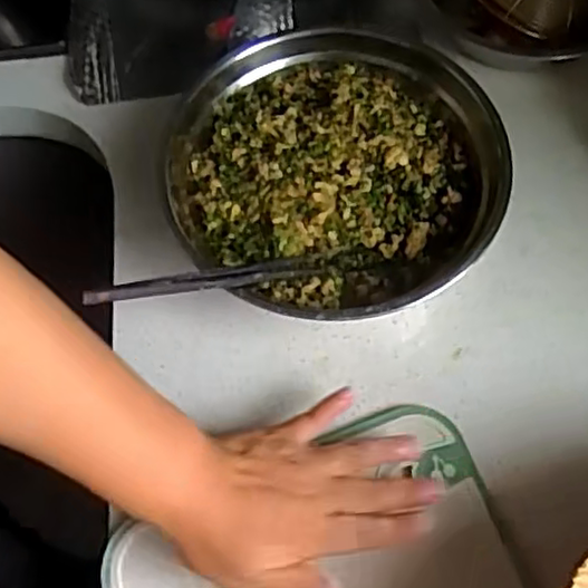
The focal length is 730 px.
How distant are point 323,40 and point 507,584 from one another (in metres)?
0.444

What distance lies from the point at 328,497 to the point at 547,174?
0.346 metres

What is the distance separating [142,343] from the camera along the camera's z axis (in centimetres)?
57.7

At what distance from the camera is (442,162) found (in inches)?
22.95

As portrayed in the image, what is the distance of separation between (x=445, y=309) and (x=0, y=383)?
0.330m

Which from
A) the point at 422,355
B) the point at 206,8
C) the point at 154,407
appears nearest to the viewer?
the point at 154,407

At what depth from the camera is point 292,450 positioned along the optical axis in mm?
490

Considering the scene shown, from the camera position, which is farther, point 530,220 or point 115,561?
point 530,220

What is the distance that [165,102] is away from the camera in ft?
2.237

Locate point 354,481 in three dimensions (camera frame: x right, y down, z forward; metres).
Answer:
(0.040, 0.118, 0.488)

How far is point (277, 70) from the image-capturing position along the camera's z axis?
63.8 cm

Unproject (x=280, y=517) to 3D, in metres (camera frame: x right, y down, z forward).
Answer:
(-0.007, 0.130, 0.457)

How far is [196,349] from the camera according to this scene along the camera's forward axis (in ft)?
1.898

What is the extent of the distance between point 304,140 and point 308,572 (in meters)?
0.303

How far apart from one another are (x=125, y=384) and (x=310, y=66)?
34.7cm

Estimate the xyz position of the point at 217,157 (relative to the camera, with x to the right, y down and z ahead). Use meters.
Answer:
(-0.063, -0.112, 0.585)

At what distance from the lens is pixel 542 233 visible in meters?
0.607

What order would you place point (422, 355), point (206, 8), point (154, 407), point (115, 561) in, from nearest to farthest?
point (154, 407) < point (115, 561) < point (422, 355) < point (206, 8)

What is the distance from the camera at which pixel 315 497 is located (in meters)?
0.472

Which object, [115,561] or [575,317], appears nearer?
[115,561]

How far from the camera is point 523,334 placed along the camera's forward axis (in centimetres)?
57.3

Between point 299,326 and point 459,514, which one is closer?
point 459,514

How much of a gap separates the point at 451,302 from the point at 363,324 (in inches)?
2.84
